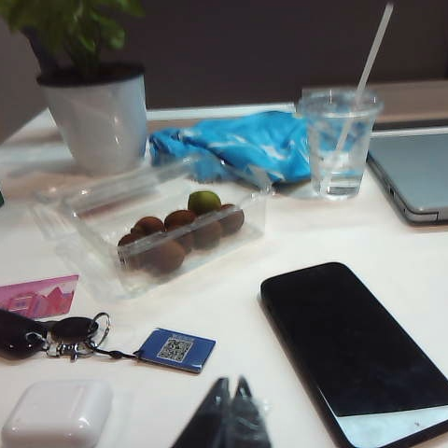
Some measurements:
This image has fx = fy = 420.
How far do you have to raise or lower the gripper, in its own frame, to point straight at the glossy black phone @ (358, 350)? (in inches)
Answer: It's 5.4 in down.
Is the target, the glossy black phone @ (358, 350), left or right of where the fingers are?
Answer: For the glossy black phone @ (358, 350), it's right.
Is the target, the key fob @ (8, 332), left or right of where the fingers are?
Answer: For the key fob @ (8, 332), it's left.
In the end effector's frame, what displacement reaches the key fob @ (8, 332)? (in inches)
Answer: Shift 7.3 in left, 5.5 in down and 6.6 in forward.
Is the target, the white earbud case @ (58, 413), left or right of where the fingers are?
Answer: For the white earbud case @ (58, 413), it's left.
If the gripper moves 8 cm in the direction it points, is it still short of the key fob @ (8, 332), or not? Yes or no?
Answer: Yes.
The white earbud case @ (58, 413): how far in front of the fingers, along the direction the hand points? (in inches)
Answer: Close to 3.8 in.
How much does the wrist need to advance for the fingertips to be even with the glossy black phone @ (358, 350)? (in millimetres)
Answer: 148 mm more.
